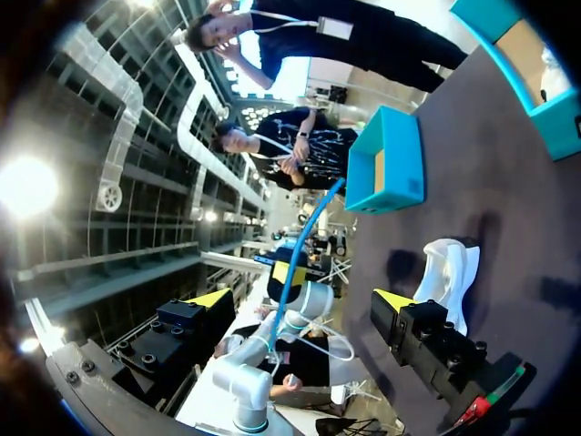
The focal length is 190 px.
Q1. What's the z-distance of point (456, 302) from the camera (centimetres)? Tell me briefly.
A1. The range from the camera to point (456, 302) is 23 centimeters.

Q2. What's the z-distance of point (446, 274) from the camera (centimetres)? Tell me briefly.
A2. The range from the camera to point (446, 274) is 29 centimeters.

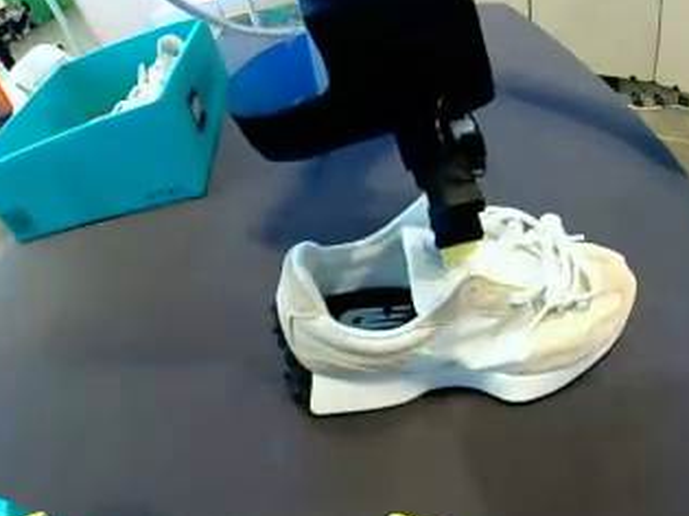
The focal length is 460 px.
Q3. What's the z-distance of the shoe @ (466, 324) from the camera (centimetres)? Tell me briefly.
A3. The range from the camera to the shoe @ (466, 324) is 27 centimeters.

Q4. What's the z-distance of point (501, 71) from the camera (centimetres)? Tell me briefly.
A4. The range from the camera to point (501, 71) is 69 centimeters.

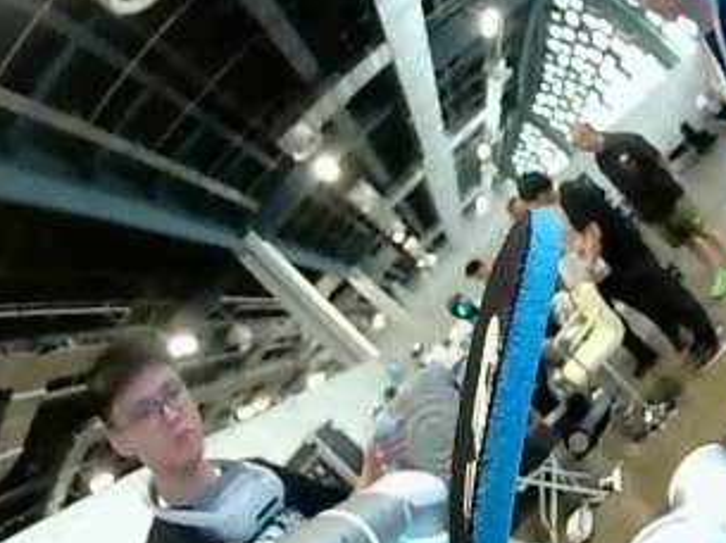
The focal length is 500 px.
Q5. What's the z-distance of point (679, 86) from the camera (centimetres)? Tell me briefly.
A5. The range from the camera to point (679, 86) is 518 centimeters.

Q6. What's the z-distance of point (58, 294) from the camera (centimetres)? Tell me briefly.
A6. The range from the camera to point (58, 294) is 471 centimeters.

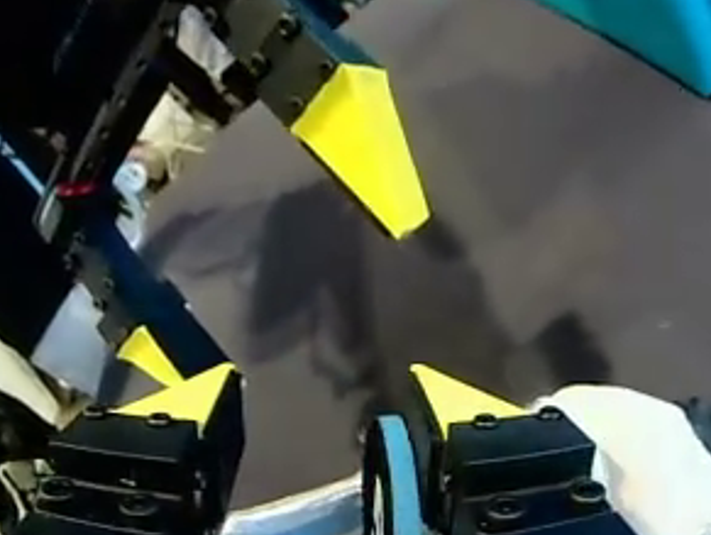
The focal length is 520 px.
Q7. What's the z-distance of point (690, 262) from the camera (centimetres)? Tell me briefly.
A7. The range from the camera to point (690, 262) is 20 centimeters.

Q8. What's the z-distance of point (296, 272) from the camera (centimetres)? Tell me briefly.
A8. The range from the camera to point (296, 272) is 43 centimeters.

